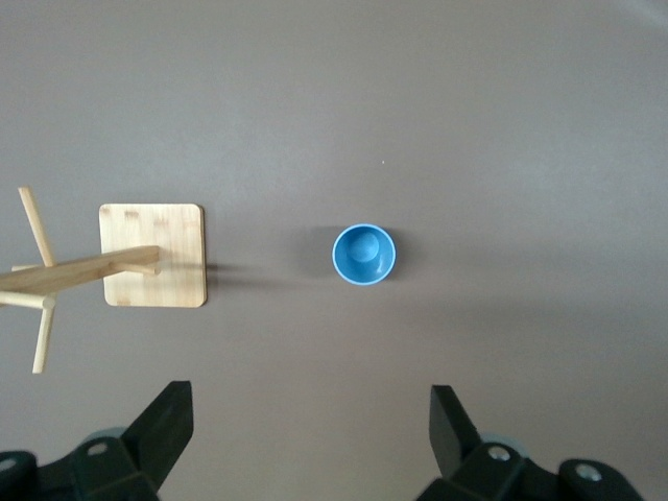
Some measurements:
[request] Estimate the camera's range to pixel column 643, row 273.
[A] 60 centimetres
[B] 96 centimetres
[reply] A
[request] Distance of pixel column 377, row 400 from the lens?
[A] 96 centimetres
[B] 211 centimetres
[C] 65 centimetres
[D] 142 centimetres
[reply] C
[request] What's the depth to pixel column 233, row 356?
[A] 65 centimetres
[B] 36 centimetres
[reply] A
